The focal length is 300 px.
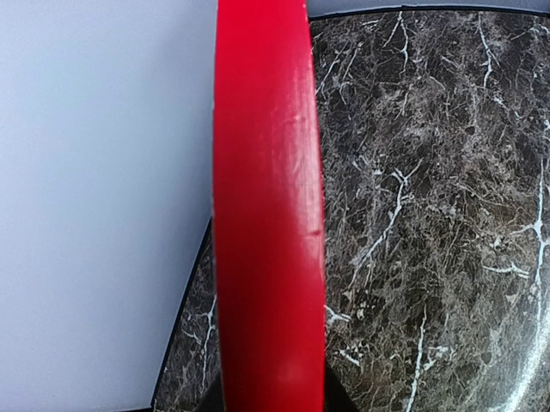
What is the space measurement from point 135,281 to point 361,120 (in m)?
0.55

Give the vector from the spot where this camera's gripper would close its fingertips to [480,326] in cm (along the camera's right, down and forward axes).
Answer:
(28.0, 10.4, 20.5)

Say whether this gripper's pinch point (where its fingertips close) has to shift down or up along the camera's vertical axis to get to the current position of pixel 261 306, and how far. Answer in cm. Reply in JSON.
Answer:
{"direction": "up", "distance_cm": 3.4}

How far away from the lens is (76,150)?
425 millimetres

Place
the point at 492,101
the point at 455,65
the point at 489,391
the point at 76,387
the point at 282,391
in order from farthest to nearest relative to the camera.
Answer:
the point at 76,387 > the point at 455,65 > the point at 492,101 > the point at 489,391 > the point at 282,391

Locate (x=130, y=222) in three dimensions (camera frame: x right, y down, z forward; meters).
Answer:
(-0.269, 0.031, 0.534)

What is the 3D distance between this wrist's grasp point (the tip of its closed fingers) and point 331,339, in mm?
374

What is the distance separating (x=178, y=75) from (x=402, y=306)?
573 mm

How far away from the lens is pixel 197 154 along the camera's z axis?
61.8 cm

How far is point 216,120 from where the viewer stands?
65 mm

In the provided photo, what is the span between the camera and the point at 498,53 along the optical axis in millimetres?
356

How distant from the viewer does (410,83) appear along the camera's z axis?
0.45 meters

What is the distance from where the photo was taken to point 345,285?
0.43m

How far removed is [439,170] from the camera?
1.284ft

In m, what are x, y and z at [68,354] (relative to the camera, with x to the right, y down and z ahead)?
(-0.415, 0.306, 0.463)

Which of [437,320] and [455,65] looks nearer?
[437,320]

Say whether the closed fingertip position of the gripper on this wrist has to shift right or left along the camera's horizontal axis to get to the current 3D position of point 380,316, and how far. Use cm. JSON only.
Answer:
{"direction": "right", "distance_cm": 16.1}

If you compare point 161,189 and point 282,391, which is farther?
point 161,189

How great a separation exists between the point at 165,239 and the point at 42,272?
0.27 metres

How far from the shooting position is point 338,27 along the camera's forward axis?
593 mm

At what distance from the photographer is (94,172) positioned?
0.46 metres

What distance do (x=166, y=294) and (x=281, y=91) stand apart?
658 mm

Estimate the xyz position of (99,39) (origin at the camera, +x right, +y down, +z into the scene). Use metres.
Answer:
(-0.293, -0.292, 0.397)

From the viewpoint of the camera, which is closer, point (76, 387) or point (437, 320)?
point (437, 320)

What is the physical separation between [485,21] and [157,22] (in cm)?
63.6

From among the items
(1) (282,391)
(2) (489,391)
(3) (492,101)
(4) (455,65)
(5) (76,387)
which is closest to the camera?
(1) (282,391)

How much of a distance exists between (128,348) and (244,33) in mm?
705
